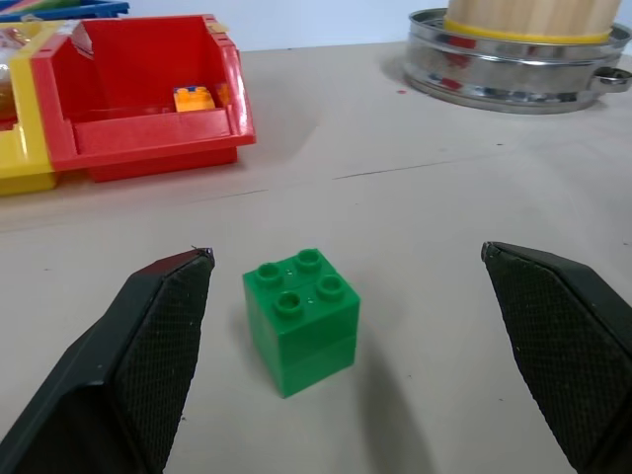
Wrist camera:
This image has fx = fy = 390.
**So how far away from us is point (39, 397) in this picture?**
5.5 centimeters.

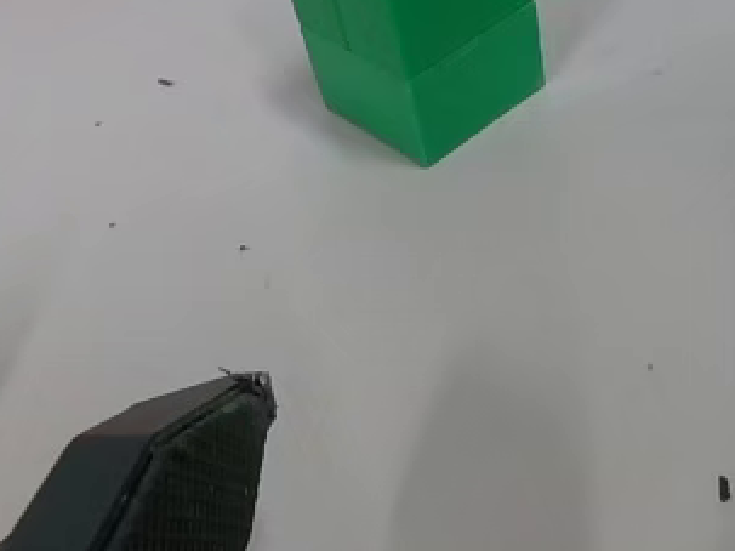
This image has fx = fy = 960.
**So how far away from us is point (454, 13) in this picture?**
16.0 centimeters.

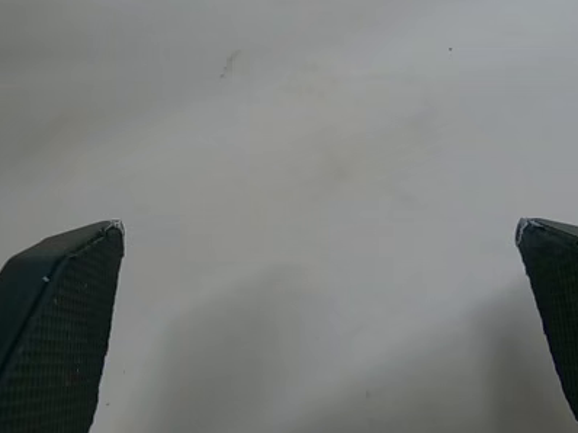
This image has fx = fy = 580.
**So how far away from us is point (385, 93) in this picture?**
20.3 centimeters.

